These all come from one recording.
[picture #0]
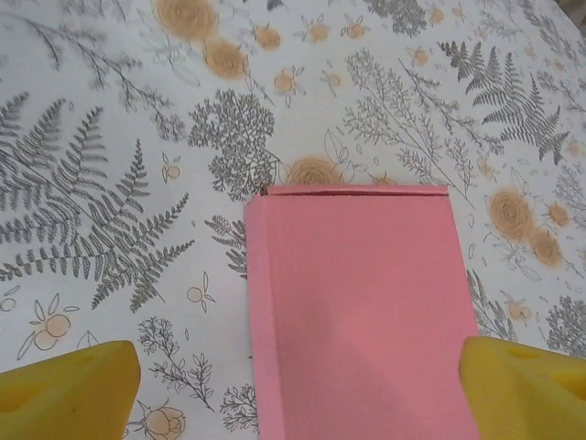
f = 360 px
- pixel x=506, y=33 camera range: 35.7 cm
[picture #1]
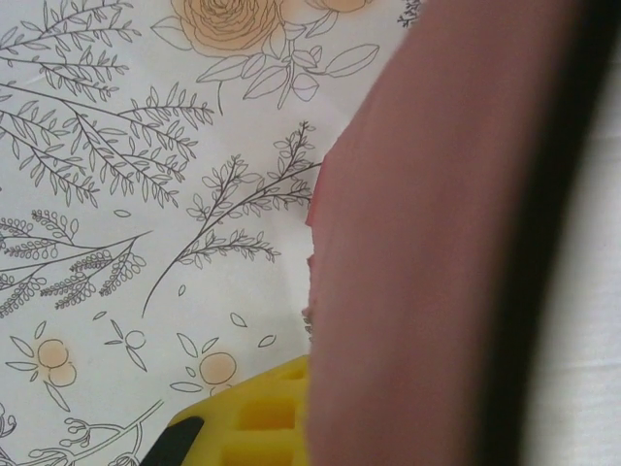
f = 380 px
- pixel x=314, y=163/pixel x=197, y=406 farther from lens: Pixel x=314, y=163
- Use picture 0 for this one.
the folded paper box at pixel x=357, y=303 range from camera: 19.6 cm
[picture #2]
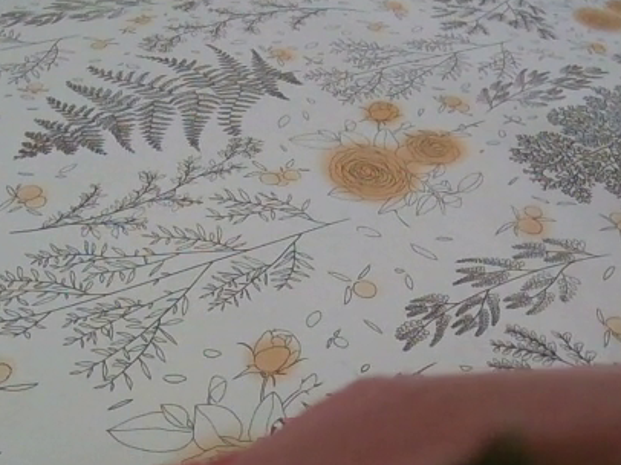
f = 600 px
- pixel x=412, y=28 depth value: 41.7 cm
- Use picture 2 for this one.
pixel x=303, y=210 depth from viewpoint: 26.4 cm
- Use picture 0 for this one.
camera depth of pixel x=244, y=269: 21.2 cm
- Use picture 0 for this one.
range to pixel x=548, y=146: 33.1 cm
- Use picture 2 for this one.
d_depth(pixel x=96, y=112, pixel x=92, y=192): 4.7 cm
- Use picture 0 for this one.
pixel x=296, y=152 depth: 24.3 cm
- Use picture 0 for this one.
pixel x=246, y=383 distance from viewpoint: 19.6 cm
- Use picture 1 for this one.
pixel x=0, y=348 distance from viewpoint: 13.1 cm
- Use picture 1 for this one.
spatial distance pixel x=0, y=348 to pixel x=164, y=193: 7.9 cm
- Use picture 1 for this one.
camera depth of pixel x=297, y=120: 13.1 cm
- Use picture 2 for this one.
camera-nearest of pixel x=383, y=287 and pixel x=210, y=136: Pixel x=383, y=287
